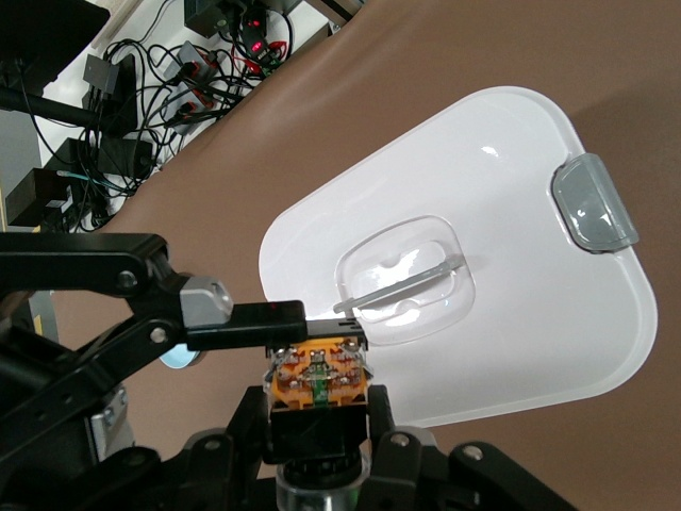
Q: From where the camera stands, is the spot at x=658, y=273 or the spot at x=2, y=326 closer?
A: the spot at x=2, y=326
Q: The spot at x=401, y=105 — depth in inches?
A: ~20.5 inches
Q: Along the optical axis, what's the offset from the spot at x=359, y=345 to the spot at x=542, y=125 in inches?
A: ~5.6 inches
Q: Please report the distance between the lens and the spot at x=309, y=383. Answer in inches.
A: ~5.4 inches
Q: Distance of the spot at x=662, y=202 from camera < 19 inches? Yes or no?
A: yes
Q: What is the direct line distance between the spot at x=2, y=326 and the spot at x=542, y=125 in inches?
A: ~12.6 inches
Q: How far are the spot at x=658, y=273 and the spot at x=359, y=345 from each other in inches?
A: ~14.1 inches
